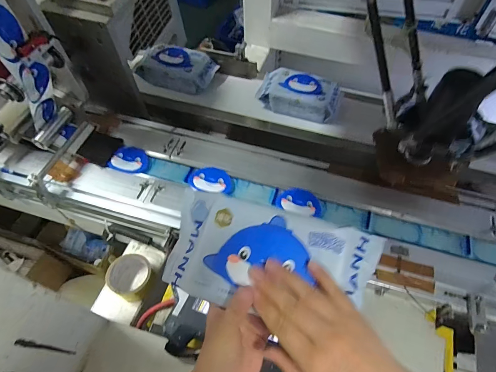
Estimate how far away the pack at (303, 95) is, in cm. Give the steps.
Endpoints: (258, 88), (337, 106)
Real size ~ 22.1 cm
Size in the image = sqrt((337 - 258)**2 + (106 - 88)**2) = 81 px
Focal length ~ 300 px
Depth = focal length * real size / size in the image = 300 * 22.1 / 81 = 81.9 cm
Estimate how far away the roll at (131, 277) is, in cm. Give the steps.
Endpoints: (139, 254), (119, 296)
Real size ~ 9.8 cm
Size in the image = sqrt((139 - 119)**2 + (296 - 254)**2) = 47 px
Depth = focal length * real size / size in the image = 300 * 9.8 / 47 = 62.6 cm
